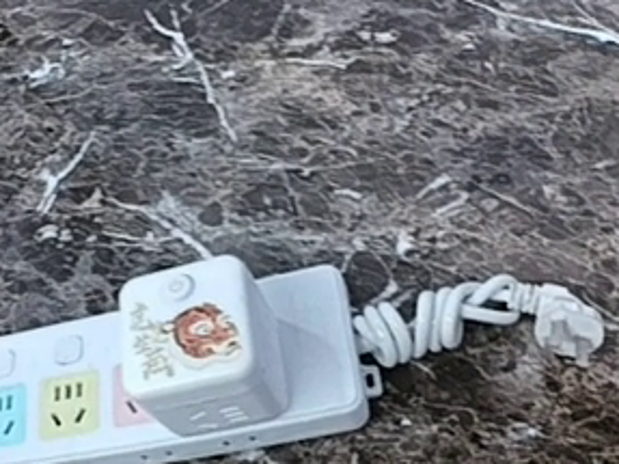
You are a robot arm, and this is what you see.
how much behind the white cube adapter at (203, 339) is the surface at (89, 324)
Measure in cm.
Answer: It's 8.6 cm farther away.
Kindly provide the distance between the surface at (469, 132) and the white cube adapter at (203, 339). Measure in cm.
Answer: 22.4 cm
Guess how far the surface at (510, 439) is from the lens. Measure in cm.
Answer: Approximately 32.9 cm.
Need depth of the surface at (546, 132) from the camera. Measure in cm.
Answer: Around 42.2 cm.
Hey, which is nearer the camera, the surface at (469, 132) or the surface at (152, 367)?
Answer: Should be the surface at (152, 367).
